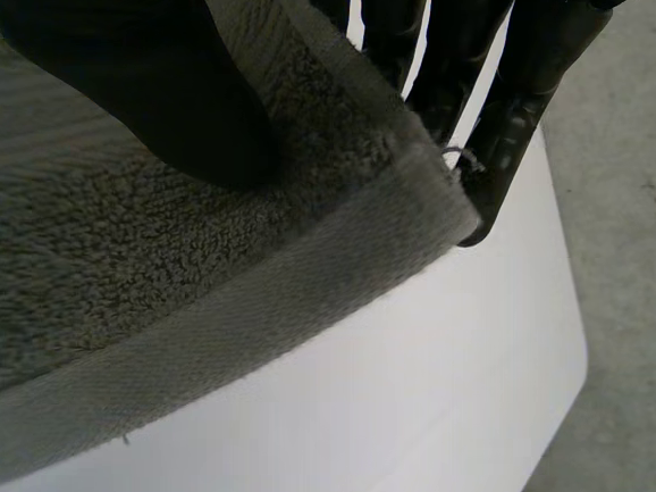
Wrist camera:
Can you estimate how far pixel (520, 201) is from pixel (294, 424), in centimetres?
39 centimetres.
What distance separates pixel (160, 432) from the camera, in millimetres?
192 millimetres.
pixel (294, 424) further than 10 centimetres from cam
Yep.
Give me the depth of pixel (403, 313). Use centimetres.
31 centimetres.
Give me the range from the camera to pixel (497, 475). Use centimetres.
39 centimetres.
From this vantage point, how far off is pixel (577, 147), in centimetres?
58 centimetres.
